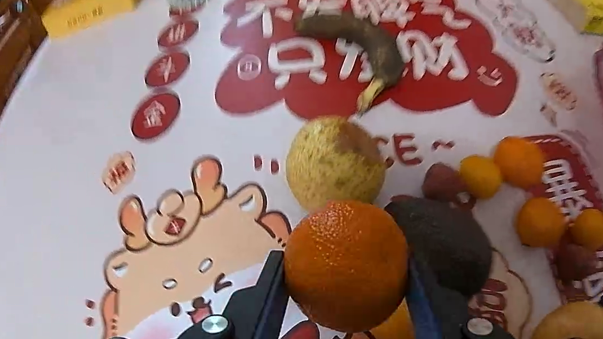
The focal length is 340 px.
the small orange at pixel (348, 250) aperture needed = 0.039 meters
